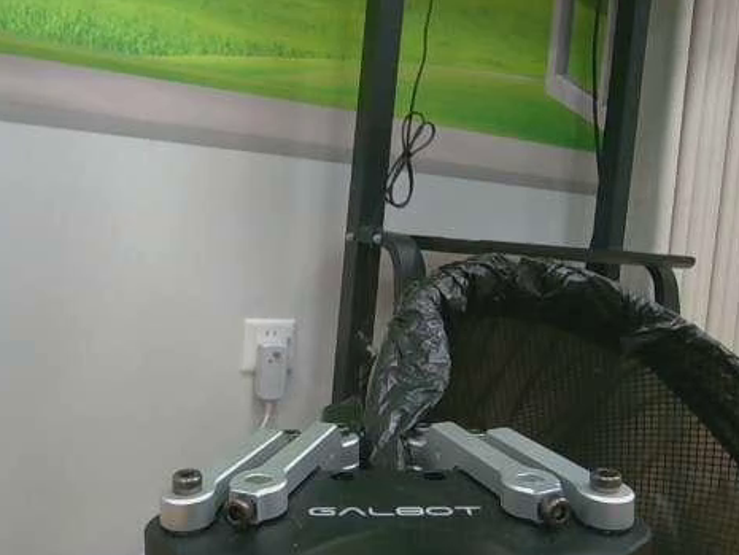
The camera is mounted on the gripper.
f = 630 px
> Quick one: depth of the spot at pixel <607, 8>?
The spot at pixel <607, 8> sits about 49.0 inches away.
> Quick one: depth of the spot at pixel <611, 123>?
The spot at pixel <611, 123> sits about 45.4 inches away.
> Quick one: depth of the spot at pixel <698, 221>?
The spot at pixel <698, 221> sits about 48.2 inches away.
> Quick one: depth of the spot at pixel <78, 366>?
The spot at pixel <78, 366> sits about 34.1 inches away.
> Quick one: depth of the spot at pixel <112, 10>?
The spot at pixel <112, 10> sits about 32.8 inches away.
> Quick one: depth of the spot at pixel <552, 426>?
The spot at pixel <552, 426> sits about 11.7 inches away.
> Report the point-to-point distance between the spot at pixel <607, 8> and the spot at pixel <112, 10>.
I'd say 36.7 inches.
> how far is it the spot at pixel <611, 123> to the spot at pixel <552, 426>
I get 39.0 inches.
